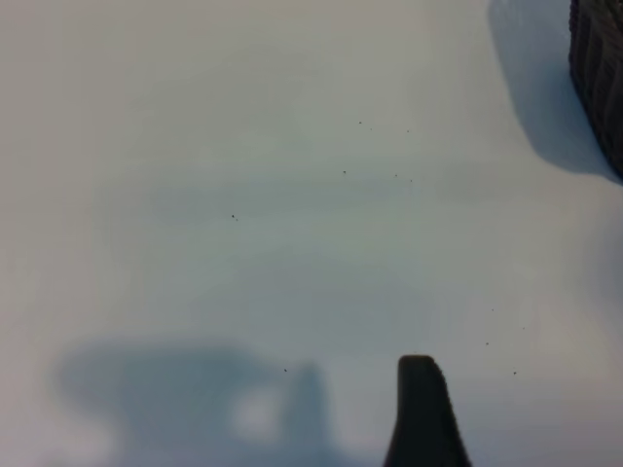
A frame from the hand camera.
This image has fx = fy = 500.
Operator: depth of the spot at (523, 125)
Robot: 15.7 inches
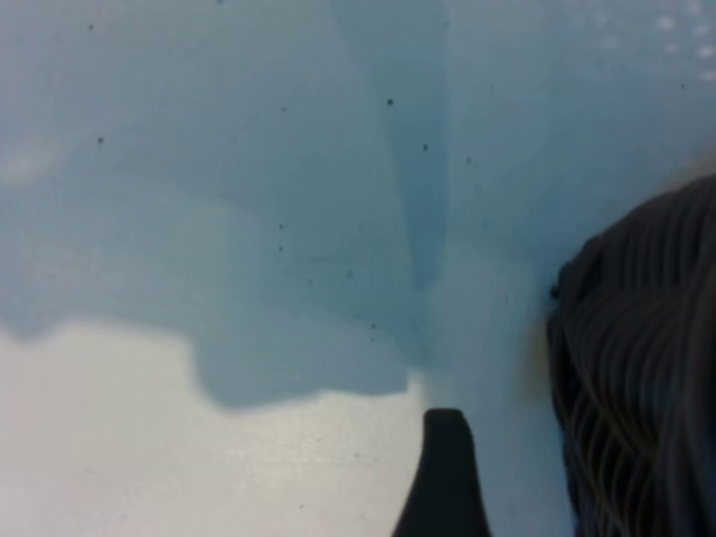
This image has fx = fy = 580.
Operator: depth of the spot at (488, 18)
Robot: 4.7 inches
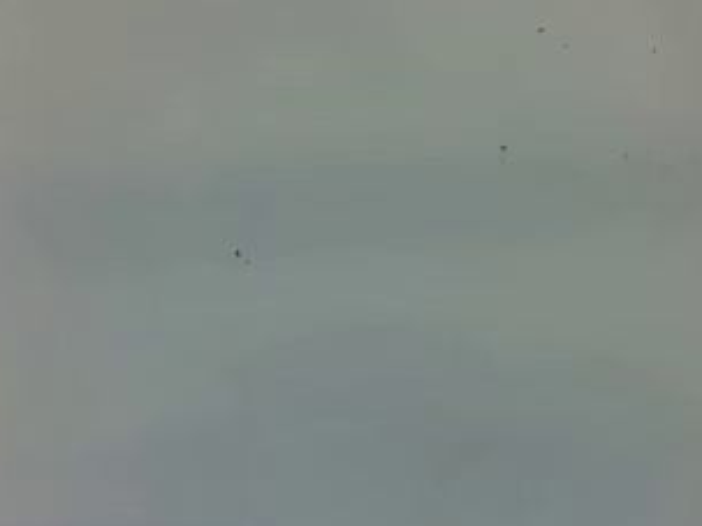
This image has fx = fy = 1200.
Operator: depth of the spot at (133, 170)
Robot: 14.7 inches
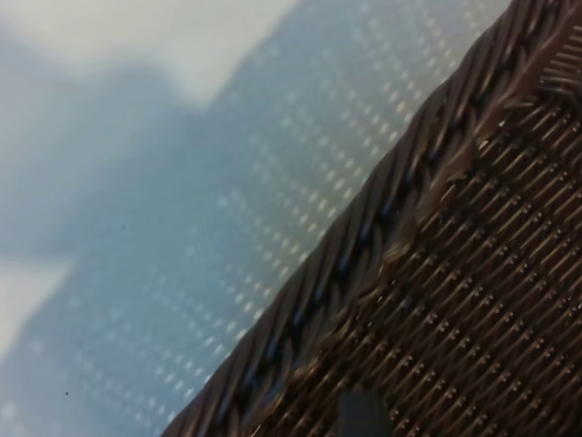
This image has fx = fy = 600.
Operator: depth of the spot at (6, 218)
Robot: 8.3 inches
